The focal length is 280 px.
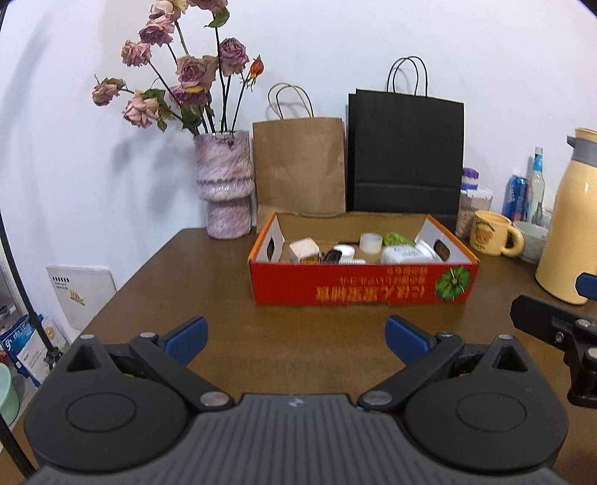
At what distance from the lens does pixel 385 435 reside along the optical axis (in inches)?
1.80

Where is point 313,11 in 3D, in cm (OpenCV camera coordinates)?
(4.0, -58.8, 50.0)

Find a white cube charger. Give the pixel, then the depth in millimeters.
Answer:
(305, 250), 442 millimeters

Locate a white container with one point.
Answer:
(405, 256)

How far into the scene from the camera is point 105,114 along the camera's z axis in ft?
2.012

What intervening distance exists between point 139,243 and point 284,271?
0.638 m

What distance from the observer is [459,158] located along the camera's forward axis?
1.723 ft

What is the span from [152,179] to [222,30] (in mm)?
454

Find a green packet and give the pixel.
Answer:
(397, 239)

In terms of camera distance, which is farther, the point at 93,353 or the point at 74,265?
the point at 74,265

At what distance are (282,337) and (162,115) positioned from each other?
1.604 feet

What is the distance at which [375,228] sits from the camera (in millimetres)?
573

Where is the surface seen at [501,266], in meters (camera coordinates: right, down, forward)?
(0.433, 0.036, 0.474)

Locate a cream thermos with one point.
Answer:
(571, 220)

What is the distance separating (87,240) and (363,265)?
3.068 ft

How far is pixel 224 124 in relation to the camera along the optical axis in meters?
0.520

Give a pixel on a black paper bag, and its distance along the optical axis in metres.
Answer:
(405, 153), 0.539 metres

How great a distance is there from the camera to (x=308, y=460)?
0.132ft

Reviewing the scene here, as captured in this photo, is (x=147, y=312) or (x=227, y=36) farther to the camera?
(x=227, y=36)

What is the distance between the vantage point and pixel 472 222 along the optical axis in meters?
0.590

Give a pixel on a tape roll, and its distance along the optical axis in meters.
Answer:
[370,243], 0.543 meters

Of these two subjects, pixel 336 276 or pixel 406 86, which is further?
pixel 406 86

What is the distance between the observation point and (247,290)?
17.15 inches
